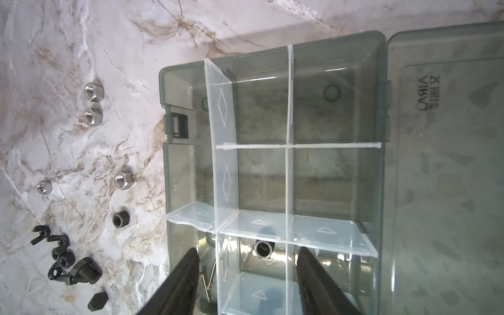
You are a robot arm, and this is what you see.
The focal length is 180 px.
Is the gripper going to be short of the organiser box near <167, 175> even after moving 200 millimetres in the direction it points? No.
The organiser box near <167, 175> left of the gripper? Yes.
